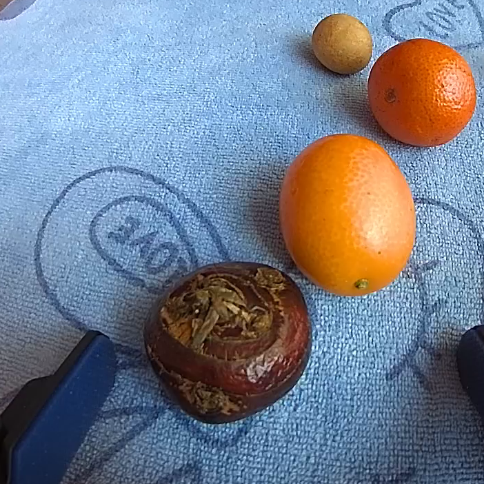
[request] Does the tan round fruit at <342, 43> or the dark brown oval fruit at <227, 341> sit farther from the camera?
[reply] The tan round fruit is the more distant one.
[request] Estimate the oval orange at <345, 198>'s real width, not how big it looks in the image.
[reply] I'd say 1.4 inches.
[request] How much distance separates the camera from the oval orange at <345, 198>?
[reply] I'd say 4.0 inches.
